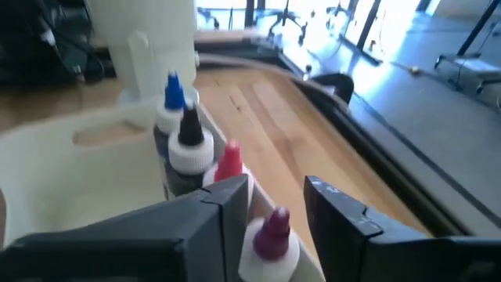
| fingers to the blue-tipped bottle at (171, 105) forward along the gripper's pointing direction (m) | 0.078 |
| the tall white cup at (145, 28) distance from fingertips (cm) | 21.2 |
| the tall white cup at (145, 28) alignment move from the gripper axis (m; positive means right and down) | -0.114, -0.072 |
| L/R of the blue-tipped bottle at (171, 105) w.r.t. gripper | left |
